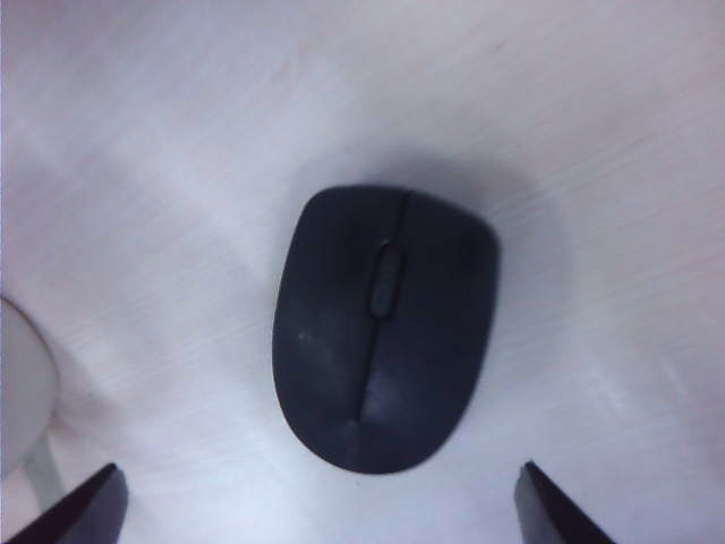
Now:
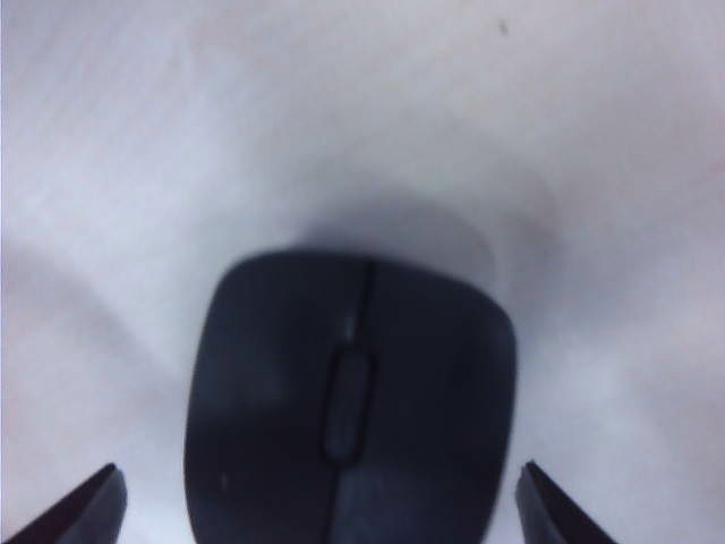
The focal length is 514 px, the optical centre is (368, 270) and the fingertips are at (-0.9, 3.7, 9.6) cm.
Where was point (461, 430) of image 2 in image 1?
[459, 309]
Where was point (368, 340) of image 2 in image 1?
[401, 242]
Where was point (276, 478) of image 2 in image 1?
[335, 336]
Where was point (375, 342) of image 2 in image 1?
[406, 244]
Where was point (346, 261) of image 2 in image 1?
[389, 190]
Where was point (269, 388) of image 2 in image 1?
[334, 274]
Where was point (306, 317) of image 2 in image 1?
[361, 227]
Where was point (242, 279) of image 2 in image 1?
[320, 202]
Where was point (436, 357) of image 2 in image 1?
[445, 257]
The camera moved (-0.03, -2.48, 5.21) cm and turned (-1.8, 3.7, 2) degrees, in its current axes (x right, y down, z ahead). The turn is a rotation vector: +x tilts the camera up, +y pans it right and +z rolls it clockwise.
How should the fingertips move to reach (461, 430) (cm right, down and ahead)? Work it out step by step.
Same point in image 1: (459, 309)
Lens distortion: small
With the camera's turn undone = (459, 309) rotated by (1.8, -3.7, -2) degrees = (426, 290)
Disparity in y = 290 - 430 = -140 px
Pixels from centre = 290 - 270 = 20 px
Depth = (focal length * move down - pixels from centre * move ahead) / disparity = (514 * (-2.48) - 20 * 5.21) / (-140) = (-1274.72 - 104.2) / (-140) = -1378.92 / (-140) = 9.8 cm
Right of the camera = (x - centre x) * depth / focal length = (461 - 368) * 9.8 / 514 = 1.8 cm
Down from the camera = (y - centre y) * depth / focal length = (430 - 270) * 9.8 / 514 = 3.1 cm
Offset = (right, down, depth) - fingertips = (1.8, 3.1, 9.8) - (-0.9, 3.7, 9.6) = (2.7, -0.6, 0.2) cm
If I closed now, would that point be between the fingertips? maybe
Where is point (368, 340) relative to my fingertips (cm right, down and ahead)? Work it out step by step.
Same point in image 1: (401, 242)
Lens distortion: small
With the camera's turn undone = (401, 242) rotated by (1.8, -3.7, -2) degrees = (367, 225)
Disparity in y = 225 - 340 = -115 px
Pixels from centre = 225 - 270 = -45 px
Depth = (focal length * move down - pixels from centre * move ahead) / disparity = (514 * (-2.48) - (-45) * 5.21) / (-115) = (-1274.72 - (-234.45)) / (-115) = -1040.27 / (-115) = 9.0 cm
Right of the camera = (x - centre x) * depth / focal length = (368 - 368) * 9.0 / 514 = 0.0 cm
Down from the camera = (y - centre y) * depth / focal length = (340 - 270) * 9.0 / 514 = 1.2 cm
Offset = (right, down, depth) - fingertips = (0.0, 1.2, 9.0) - (-0.9, 3.7, 9.6) = (0.9, -2.5, -0.6) cm
If I closed now, would that point be between the fingertips? no
